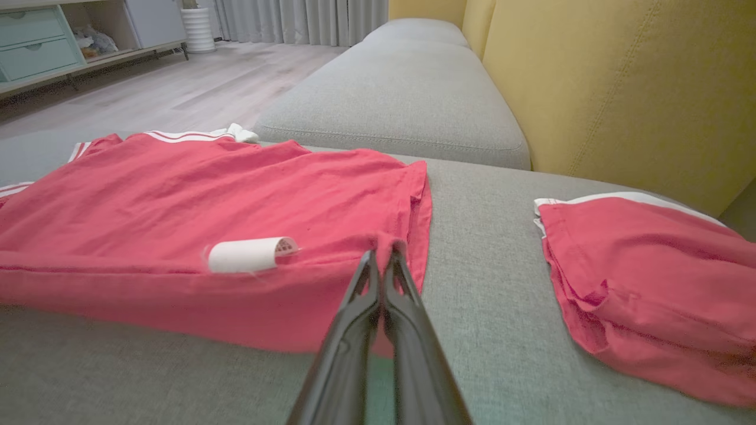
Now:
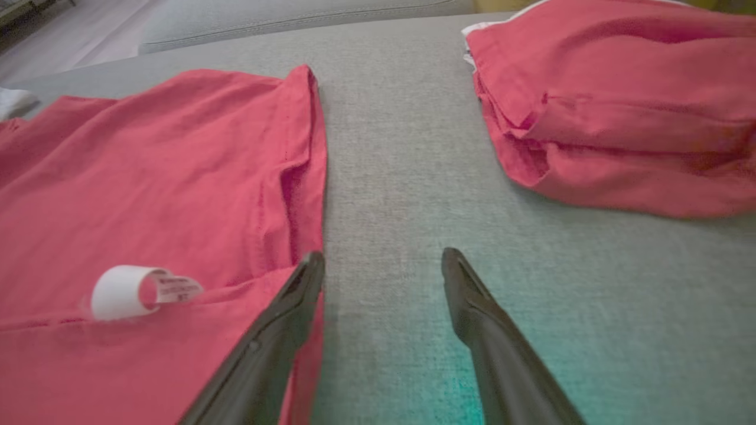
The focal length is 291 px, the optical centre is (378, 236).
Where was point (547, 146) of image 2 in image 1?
[605, 324]
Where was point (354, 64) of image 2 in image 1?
[448, 206]
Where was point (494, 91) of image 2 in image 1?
[561, 262]
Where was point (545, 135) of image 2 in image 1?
[605, 316]
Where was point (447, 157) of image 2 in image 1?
[523, 307]
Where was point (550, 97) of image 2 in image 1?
[610, 288]
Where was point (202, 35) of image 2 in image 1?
[310, 132]
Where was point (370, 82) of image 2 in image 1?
[462, 226]
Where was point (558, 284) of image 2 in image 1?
out of view
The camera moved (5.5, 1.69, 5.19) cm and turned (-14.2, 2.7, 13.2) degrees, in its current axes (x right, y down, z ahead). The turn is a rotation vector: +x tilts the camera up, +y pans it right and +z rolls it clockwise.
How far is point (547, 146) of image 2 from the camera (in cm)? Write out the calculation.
Same point in image 1: (605, 324)
Lens distortion: small
Without the rotation = (605, 324) rotated by (14.2, -2.7, -13.2) degrees = (585, 199)
Parallax in y = 199 - 146 = 53 px
Pixels from centre = 199 - 236 = -37 px
Depth = (focal length × move down - pixels from centre × move ahead) / parallax = (291 × 1.69 - (-37) × 5.19) / 53 = (491.79 - (-192.03)) / 53 = 683.82 / 53 = 12.9 cm
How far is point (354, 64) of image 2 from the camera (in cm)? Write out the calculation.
Same point in image 1: (448, 206)
Lens distortion: small
Without the rotation = (448, 206) rotated by (14.2, -2.7, -13.2) degrees = (420, 116)
Parallax in x = 420 - 354 = 66 px
Pixels from centre = 420 - 378 = 42 px
Depth = (focal length × move right - pixels from centre × move ahead) / parallax = (291 × 5.5 - 42 × 5.19) / 66 = (1600.5 - 217.98) / 66 = 1382.52 / 66 = 20.9 cm
